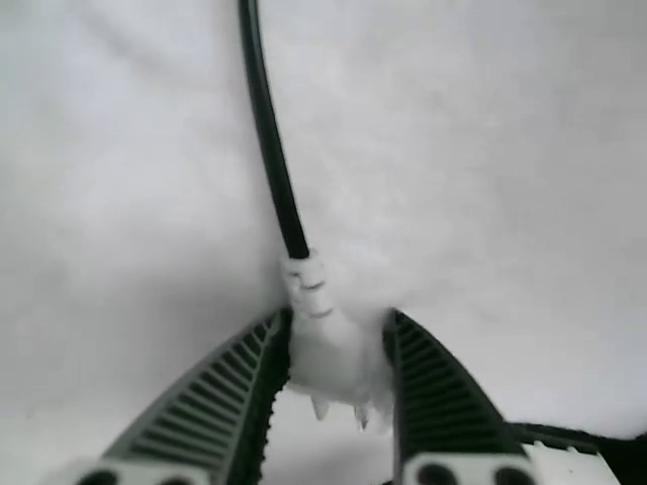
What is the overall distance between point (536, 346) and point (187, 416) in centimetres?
11.0

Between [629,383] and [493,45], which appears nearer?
[493,45]

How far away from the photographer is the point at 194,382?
0.10m

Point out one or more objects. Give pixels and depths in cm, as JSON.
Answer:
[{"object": "white bench", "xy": [505, 152], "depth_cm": 10.1}, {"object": "white plastic two-prong plug", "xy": [330, 348], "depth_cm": 12.1}]

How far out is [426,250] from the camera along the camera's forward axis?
0.12 metres

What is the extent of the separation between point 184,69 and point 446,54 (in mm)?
49

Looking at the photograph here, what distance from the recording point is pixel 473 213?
11.0 centimetres

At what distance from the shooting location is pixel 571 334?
0.474 feet

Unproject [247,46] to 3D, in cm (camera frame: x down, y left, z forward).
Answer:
(-3.4, 1.2, 8.2)

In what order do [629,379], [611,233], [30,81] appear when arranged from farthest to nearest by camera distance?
[629,379]
[611,233]
[30,81]

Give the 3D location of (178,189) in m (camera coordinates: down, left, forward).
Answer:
(-0.011, 0.029, 0.099)

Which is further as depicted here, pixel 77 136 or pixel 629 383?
pixel 629 383

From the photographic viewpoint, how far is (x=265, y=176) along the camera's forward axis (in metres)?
0.10

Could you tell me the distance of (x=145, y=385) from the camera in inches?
5.41

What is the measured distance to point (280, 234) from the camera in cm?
11.0

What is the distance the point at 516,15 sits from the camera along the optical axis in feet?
0.28

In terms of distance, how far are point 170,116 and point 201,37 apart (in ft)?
0.05

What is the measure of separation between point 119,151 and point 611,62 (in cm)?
10.0
